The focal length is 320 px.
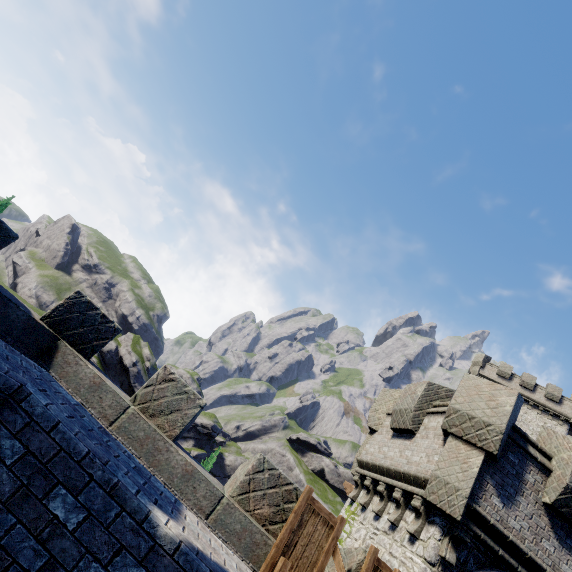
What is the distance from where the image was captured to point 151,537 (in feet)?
9.80

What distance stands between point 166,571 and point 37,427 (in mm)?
1803

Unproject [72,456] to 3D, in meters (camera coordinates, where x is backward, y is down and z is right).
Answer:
(-3.10, 1.63, -2.04)

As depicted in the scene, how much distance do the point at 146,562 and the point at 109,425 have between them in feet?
14.6

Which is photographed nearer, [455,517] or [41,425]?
[41,425]

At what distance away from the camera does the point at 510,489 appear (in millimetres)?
7963

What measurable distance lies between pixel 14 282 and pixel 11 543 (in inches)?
3536

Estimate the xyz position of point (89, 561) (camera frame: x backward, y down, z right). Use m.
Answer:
(-2.84, 2.42, -1.72)

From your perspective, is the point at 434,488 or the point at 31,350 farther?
the point at 434,488

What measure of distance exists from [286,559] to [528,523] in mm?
6266

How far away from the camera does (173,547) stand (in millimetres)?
2990

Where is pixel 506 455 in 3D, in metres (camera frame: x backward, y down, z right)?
(-8.28, 4.44, 5.76)

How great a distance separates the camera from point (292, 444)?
70585 mm

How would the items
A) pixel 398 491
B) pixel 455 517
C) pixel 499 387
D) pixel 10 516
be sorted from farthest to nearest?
pixel 398 491, pixel 499 387, pixel 455 517, pixel 10 516

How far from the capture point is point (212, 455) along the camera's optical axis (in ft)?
171

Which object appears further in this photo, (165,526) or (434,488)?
(434,488)

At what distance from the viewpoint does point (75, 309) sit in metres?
7.32

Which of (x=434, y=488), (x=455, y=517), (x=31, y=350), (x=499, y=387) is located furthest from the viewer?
(x=499, y=387)

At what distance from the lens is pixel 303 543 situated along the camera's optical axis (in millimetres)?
6417

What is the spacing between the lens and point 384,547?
8.74m

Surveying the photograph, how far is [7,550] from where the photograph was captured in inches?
109

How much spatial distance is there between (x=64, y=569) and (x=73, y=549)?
14cm

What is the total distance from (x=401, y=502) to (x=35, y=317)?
10.4m
